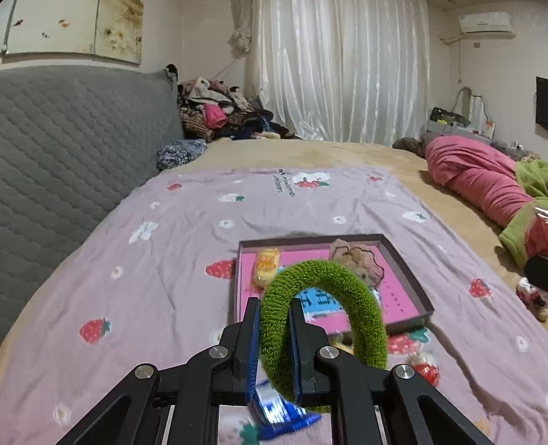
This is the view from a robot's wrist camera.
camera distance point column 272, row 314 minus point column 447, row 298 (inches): -9.5
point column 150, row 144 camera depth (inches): 42.3
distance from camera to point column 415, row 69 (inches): 87.0
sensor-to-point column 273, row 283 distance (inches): 4.7
